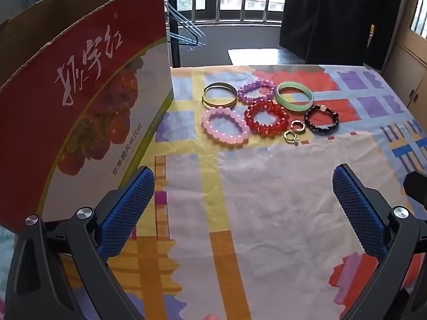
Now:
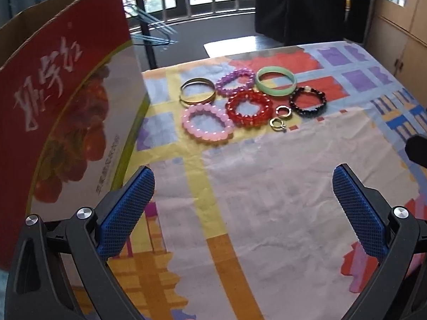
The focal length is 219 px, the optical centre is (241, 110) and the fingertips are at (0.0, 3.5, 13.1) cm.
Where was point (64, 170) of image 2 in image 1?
[89, 147]
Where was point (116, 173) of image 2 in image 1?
[133, 160]
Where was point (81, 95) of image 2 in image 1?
[115, 81]
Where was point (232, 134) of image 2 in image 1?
[248, 140]
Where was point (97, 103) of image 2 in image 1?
[127, 91]
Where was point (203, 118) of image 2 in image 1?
[223, 121]
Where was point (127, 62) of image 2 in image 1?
[159, 58]
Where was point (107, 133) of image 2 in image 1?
[131, 121]
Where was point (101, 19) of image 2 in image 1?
[143, 14]
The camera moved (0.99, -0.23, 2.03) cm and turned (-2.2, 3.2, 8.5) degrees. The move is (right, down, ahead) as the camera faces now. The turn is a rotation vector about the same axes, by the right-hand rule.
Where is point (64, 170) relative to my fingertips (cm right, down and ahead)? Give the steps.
Match in image 1: (89, 147)
Lens distortion: too large to triangulate
Estimated depth ≈ 13.8 cm
Right of the camera ≈ -15.3 cm
Down from the camera ≈ 5.2 cm
Offset = (right, down, depth) - fingertips = (-15.3, 5.2, 13.8) - (0.0, 3.5, 13.1) = (-15.3, 1.7, 0.7) cm
Between the fingers? no
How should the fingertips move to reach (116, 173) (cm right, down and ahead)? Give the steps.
Match in image 1: (133, 160)
Lens distortion: too large to triangulate
Estimated depth ≈ 23.4 cm
Right of the camera ≈ -15.6 cm
Down from the camera ≈ 7.9 cm
Offset = (right, down, depth) - fingertips = (-15.6, 7.9, 23.4) - (0.0, 3.5, 13.1) = (-15.6, 4.4, 10.3) cm
Between the fingers? no
